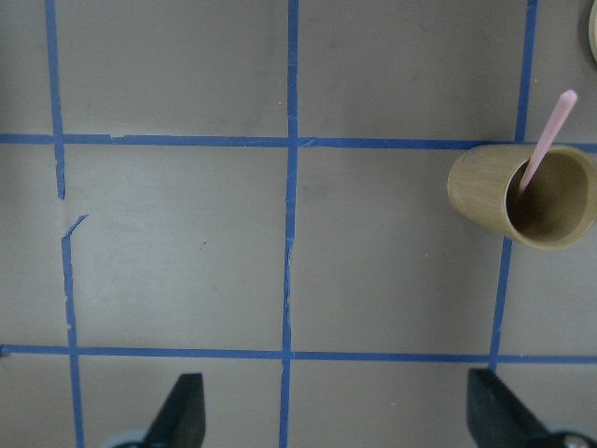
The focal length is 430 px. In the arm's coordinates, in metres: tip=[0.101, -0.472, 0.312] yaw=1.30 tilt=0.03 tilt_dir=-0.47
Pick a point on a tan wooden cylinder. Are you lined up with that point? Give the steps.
Tan wooden cylinder: pixel (493, 191)
Where the gripper would land: (314, 241)
Offset right in the picture ≈ 0.145 m
Offset up in the picture ≈ 0.058 m
Picture right, in the arm's axes = (cos(yaw), sin(yaw)) = (cos(1.30), sin(1.30)) = (0.267, 0.964)
Picture up, in the arm's axes = (-sin(yaw), cos(yaw)) = (-0.964, 0.267)
Move = offset right · picture right + offset up · picture up = 0.145 · (0.267, 0.964) + 0.058 · (-0.964, 0.267) = (-0.017, 0.155) m
Goal = tip + move = (0.101, -0.472) + (-0.017, 0.155) = (0.084, -0.317) m
Distance to move = √((-0.017)² + 0.155²) = 0.156 m
Lined up (within 0.02 m)? 0.156 ≥ 0.02, so no
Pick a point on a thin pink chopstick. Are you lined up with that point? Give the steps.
Thin pink chopstick: pixel (554, 122)
Where the gripper would land: (314, 241)
Offset right in the picture ≈ 0.146 m
Offset up in the picture ≈ 0.105 m
Picture right, in the arm's axes = (cos(yaw), sin(yaw)) = (cos(1.30), sin(1.30)) = (0.267, 0.964)
Picture up, in the arm's axes = (-sin(yaw), cos(yaw)) = (-0.964, 0.267)
Move = offset right · picture right + offset up · picture up = 0.146 · (0.267, 0.964) + 0.105 · (-0.964, 0.267) = (-0.062, 0.169) m
Goal = tip + move = (0.101, -0.472) + (-0.062, 0.169) = (0.039, -0.303) m
Distance to move = √((-0.062)² + 0.169²) = 0.180 m
Lined up (within 0.02 m)? 0.180 ≥ 0.02, so no
